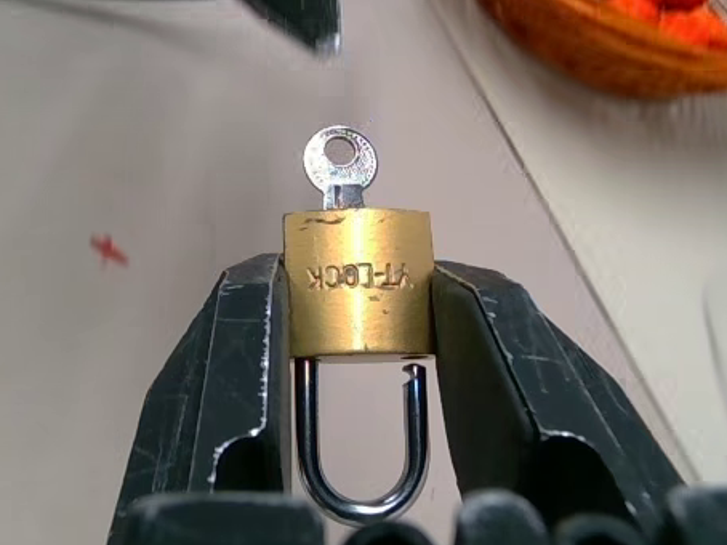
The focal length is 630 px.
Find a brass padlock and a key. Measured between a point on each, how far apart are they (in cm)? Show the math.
Brass padlock: pixel (361, 292), depth ≈ 9.4 cm
Key: pixel (340, 167), depth ≈ 11.0 cm
Gap across the image ≈ 2.1 cm
Depth gap = 11.0 - 9.4 = 1.6 cm
Total distance = sqrt(gap across the image^2 + depth gap^2) = sqrt(2.1^2 + 1.6^2) = 2.6 cm
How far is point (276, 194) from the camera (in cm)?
26.7
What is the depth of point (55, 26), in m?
0.271
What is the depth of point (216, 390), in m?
0.064
